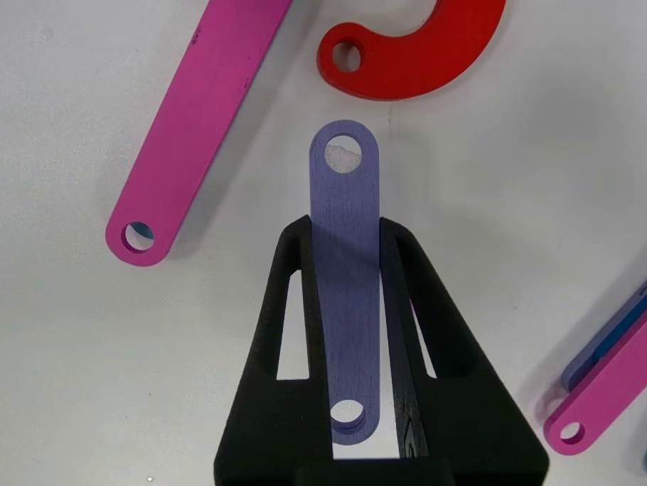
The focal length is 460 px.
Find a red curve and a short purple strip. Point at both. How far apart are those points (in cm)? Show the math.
Red curve: at (414, 60), depth ≈ 13.8 cm
Short purple strip: at (344, 285), depth ≈ 12.7 cm
Difference across the image ≈ 7.0 cm
Depth difference = 13.8 - 12.7 = 1.1 cm
Distance = √(difference across the image² + depth difference²) = √(7.0² + 1.1²) = 7.1 cm
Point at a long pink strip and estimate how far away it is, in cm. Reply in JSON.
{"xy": [198, 120], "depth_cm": 13.4}
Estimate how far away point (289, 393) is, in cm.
7.7
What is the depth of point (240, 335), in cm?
16.0
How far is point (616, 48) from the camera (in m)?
0.148
